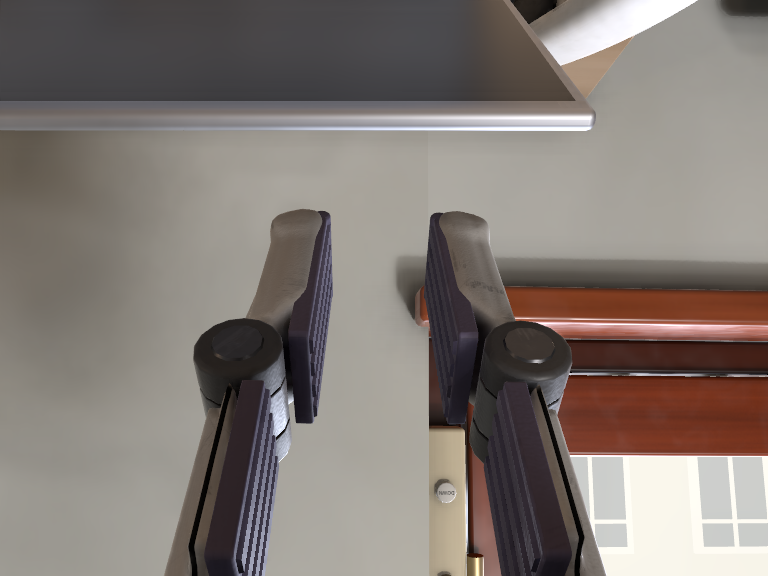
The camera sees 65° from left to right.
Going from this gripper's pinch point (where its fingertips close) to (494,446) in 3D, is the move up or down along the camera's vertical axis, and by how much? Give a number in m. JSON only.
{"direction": "down", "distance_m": 0.026}

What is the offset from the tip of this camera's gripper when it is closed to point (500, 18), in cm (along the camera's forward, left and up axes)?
(6.1, -3.9, 8.8)

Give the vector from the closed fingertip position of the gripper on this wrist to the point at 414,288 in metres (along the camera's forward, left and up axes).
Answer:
(0.312, -0.023, 0.000)

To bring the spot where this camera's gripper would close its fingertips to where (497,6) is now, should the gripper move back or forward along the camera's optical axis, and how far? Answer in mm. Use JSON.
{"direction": "forward", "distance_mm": 76}

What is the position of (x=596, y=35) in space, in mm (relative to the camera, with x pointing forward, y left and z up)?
(285, -100, 119)

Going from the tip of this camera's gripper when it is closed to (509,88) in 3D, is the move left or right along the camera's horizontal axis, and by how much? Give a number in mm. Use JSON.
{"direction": "right", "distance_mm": 29}

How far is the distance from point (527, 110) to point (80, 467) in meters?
0.407

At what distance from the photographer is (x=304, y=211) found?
13.8cm

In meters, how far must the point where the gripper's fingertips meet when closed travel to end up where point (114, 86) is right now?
0.078

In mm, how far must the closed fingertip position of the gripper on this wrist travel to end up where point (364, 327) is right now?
307

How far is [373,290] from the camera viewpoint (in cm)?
44.7

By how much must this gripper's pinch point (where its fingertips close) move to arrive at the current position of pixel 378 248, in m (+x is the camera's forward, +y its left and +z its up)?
(0.316, 0.003, 0.030)

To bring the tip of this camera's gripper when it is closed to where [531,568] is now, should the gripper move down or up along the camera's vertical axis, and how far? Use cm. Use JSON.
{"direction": "down", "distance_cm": 3.5}

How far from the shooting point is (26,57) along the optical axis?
163 mm

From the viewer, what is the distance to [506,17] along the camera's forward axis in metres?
0.198

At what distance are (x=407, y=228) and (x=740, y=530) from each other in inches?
429.53

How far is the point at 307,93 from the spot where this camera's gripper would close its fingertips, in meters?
0.047

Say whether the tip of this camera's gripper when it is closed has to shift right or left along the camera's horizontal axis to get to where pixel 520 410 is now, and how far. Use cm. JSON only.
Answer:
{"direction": "right", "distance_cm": 2.2}

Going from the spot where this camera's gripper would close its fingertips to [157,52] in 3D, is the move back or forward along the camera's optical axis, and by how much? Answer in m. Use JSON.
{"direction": "forward", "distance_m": 0.029}

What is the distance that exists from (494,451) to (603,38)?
251mm
